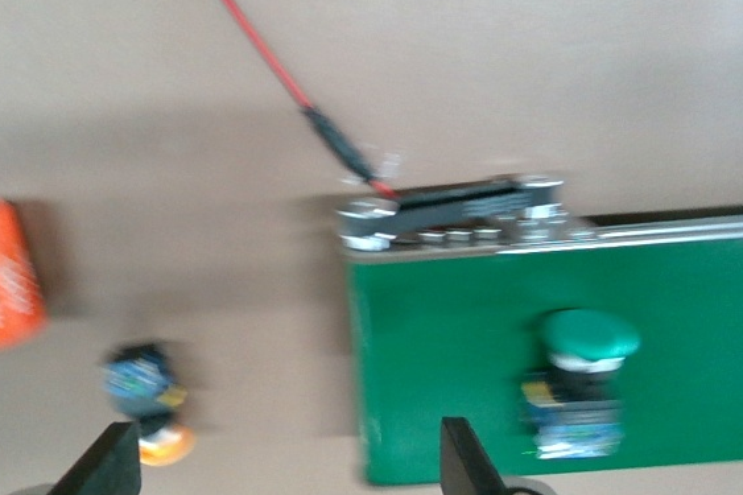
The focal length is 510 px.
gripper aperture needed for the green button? 2.6 centimeters
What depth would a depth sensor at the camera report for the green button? 26.9 centimeters
